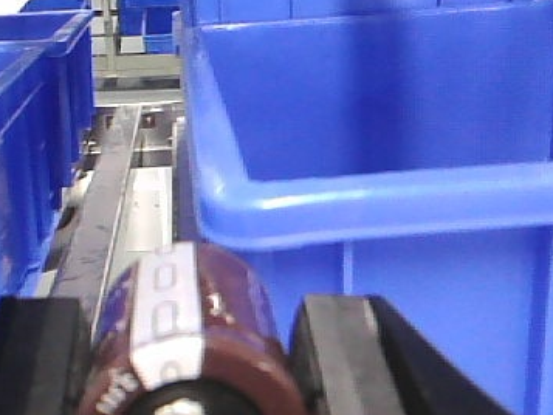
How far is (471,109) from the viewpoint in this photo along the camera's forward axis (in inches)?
27.29

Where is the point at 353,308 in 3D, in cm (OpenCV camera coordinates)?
(1.1, 1.4, 11.3)

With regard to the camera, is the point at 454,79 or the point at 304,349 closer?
the point at 304,349

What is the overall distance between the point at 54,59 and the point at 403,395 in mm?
677

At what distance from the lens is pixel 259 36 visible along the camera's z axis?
662 mm

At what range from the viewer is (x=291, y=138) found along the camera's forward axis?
0.683 meters

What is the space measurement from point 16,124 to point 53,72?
0.197 meters

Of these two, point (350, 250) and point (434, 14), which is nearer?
point (350, 250)

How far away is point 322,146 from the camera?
68.7 cm

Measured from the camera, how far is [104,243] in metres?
0.621

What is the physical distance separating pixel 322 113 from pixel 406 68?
0.266 ft

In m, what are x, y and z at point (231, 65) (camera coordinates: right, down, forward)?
(-0.039, -0.123, 0.661)

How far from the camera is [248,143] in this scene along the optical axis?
67.7 centimetres

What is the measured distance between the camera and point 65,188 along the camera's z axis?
0.777m

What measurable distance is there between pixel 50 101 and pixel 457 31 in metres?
0.374

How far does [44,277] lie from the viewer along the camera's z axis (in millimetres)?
603

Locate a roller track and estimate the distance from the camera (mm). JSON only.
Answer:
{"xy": [120, 186], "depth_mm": 775}
